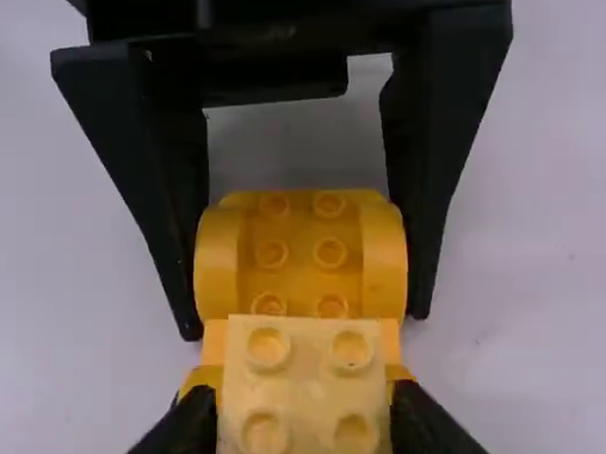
Depth of the spot at <253, 431> from the viewer (centimeters)?
8.5
Along the viewing direction, how far away is the spot at <356, 406> (centimeters)?
8.8
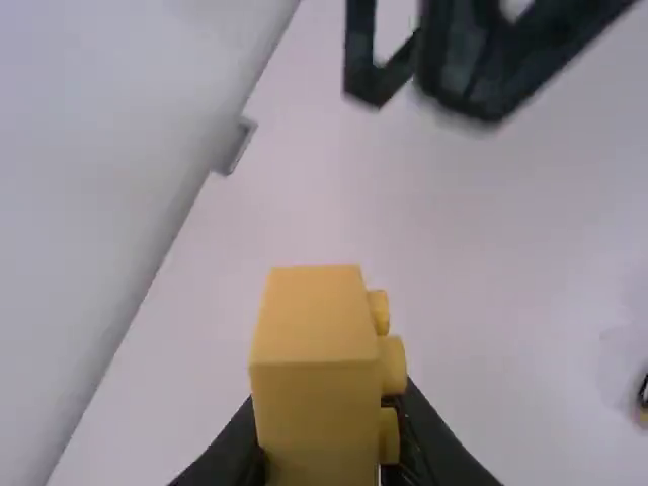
Depth of the spot at <577, 236> from the viewer (centimeters)?
26.0
Along the viewing direction, how far away is the spot at <351, 314> (centimeters)?
6.6
